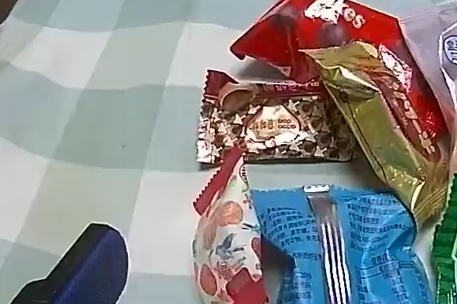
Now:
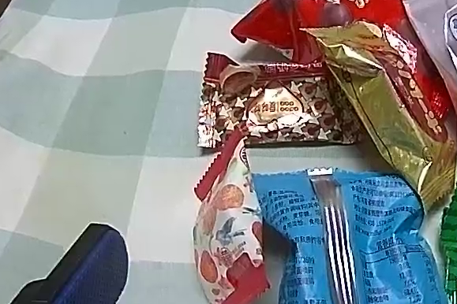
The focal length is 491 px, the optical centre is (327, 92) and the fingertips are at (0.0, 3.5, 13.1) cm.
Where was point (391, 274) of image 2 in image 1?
[384, 289]
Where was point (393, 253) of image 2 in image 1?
[386, 269]
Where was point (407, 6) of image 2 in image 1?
[403, 27]
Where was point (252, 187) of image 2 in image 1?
[251, 203]
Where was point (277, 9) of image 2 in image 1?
[275, 28]
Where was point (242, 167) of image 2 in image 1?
[242, 184]
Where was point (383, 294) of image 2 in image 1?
out of view
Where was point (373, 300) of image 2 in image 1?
out of view
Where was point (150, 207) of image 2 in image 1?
[149, 220]
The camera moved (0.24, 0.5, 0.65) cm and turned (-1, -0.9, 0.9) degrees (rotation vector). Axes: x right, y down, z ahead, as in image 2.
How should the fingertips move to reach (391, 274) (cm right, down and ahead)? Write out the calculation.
Match in image 1: (384, 289)
Lens distortion: too large to triangulate
Estimated depth ≈ 17.5 cm
Right of the camera ≈ 2.4 cm
Down from the camera ≈ 6.9 cm
Offset = (right, down, depth) − fingertips = (2.4, 6.9, 17.5) − (0.0, 3.5, 13.1) = (2.4, 3.4, 4.4) cm
Would the fingertips close on that exact spot? no
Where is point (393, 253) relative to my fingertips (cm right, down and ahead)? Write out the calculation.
Match in image 1: (386, 269)
Lens distortion: too large to triangulate
Estimated depth ≈ 18.1 cm
Right of the camera ≈ 2.6 cm
Down from the camera ≈ 6.2 cm
Offset = (right, down, depth) − fingertips = (2.6, 6.2, 18.1) − (0.0, 3.5, 13.1) = (2.6, 2.7, 5.0) cm
Would the fingertips close on that exact spot? no
